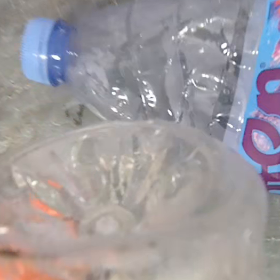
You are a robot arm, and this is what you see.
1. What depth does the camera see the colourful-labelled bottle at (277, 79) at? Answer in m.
0.159 metres
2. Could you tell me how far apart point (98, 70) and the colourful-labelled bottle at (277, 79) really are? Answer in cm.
8.5 centimetres
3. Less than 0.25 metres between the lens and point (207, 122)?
Yes
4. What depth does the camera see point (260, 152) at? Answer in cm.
16.6 centimetres
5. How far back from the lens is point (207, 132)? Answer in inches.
6.7 inches
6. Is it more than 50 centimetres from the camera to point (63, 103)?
No
